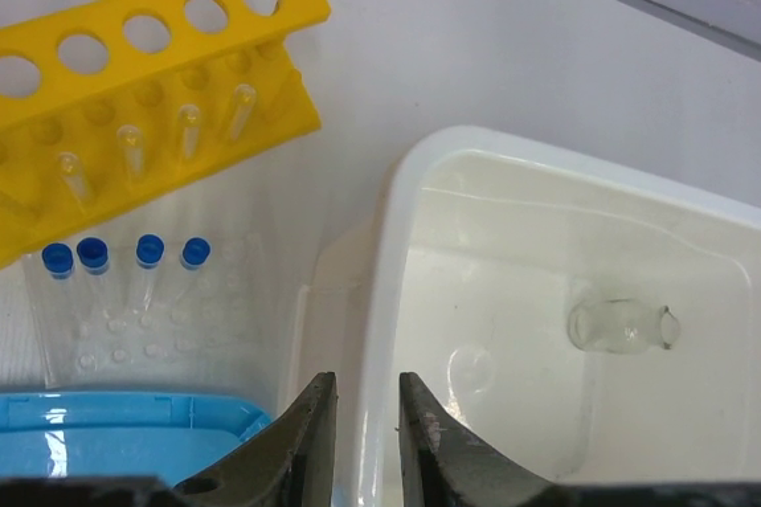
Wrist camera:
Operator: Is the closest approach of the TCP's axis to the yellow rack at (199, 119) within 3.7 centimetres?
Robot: Nope.
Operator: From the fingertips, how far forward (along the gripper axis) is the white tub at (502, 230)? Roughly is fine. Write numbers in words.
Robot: Eighteen centimetres.
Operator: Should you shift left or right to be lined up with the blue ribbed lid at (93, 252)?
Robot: Left.
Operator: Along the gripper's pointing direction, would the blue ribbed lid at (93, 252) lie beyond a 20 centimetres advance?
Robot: Nope.
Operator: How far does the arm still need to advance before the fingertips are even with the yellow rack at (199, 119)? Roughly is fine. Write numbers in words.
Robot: Seventeen centimetres.
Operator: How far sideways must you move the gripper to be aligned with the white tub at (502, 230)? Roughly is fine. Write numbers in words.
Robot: Nine centimetres right.
